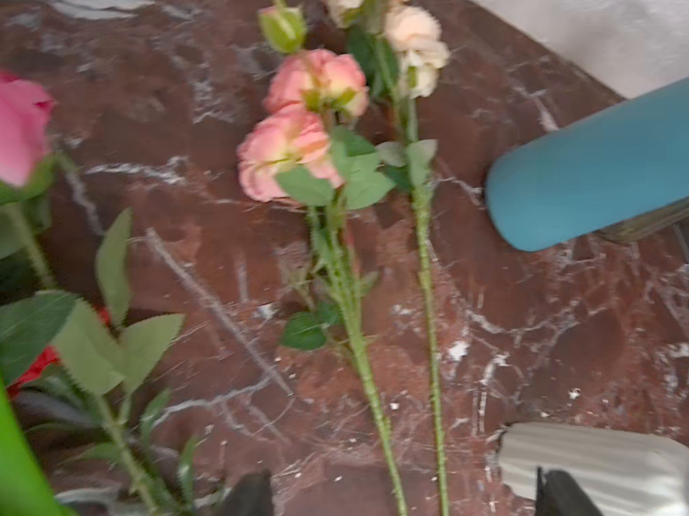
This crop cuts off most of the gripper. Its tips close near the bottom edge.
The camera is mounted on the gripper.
forward distance from the fingertips along the gripper's axis to the white vase located at 666,492 ... 4.9 inches
sideways offset of the white vase located at 666,492 from fingertips ... Right 6.5 inches
the blue vase located at 661,145 sideways distance from gripper ... Right 7.2 inches
fingers to the blue vase located at 661,145 forward along the gripper's pointing direction ... 10.0 inches
